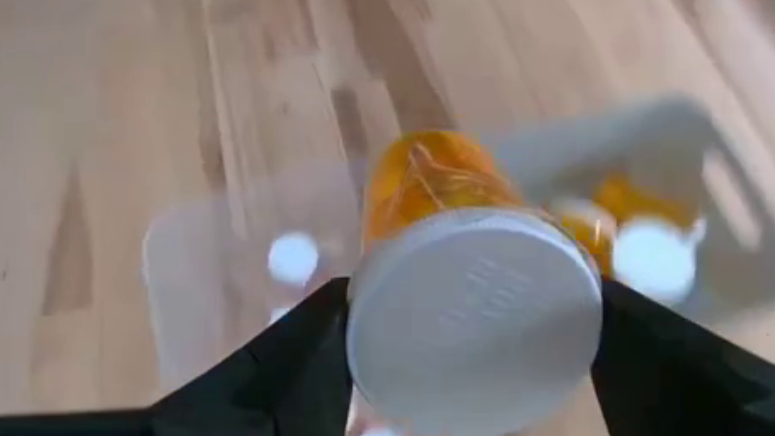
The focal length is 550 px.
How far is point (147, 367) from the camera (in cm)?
33.4
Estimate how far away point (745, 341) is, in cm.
35.0
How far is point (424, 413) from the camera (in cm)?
9.7
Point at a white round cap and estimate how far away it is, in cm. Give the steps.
Position in the image: (653, 246)
Edges: (615, 238), (694, 278)
Size in pixels = sqrt((694 - 615)^2 + (278 - 238)^2) = 89 px
Actual size ≈ 4.7 cm
Depth = focal length * actual size / size in pixels = 550 * 4.7 / 89 = 29.0 cm
